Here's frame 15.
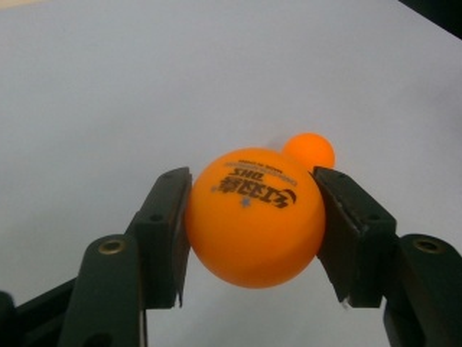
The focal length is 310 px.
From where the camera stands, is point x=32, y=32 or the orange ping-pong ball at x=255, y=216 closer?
The orange ping-pong ball at x=255, y=216
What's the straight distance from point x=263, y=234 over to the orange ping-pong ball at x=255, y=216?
4mm
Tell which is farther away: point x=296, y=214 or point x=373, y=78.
Point x=373, y=78
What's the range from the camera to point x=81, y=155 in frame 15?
216mm
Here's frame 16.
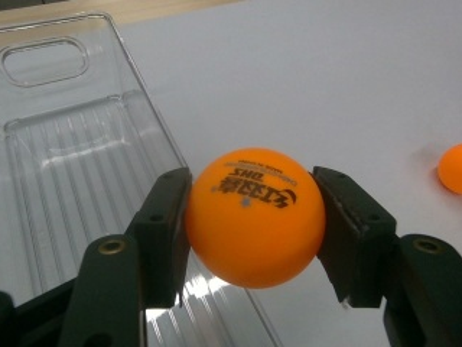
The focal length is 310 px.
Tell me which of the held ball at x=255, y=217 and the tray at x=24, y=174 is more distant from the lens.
The tray
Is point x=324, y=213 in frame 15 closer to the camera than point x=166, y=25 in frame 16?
Yes
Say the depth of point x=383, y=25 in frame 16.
374mm
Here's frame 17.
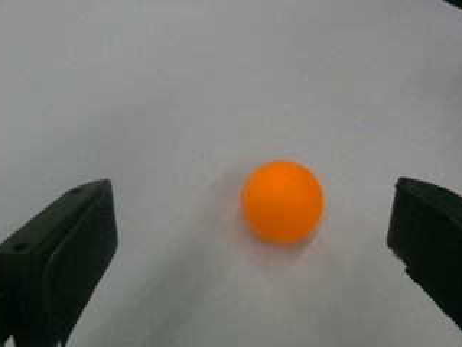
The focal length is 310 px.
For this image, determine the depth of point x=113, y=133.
180mm
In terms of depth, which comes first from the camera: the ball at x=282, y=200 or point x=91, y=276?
Point x=91, y=276
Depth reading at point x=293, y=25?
284mm
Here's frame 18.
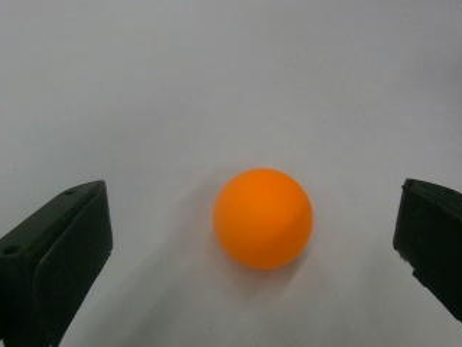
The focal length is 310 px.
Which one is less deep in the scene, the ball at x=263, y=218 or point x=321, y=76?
The ball at x=263, y=218
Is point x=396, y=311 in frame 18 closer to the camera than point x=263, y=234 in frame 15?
No
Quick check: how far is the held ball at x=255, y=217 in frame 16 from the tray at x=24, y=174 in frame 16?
208mm
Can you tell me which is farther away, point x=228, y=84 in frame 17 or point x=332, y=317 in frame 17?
Point x=228, y=84 in frame 17
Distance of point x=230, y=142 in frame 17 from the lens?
193mm
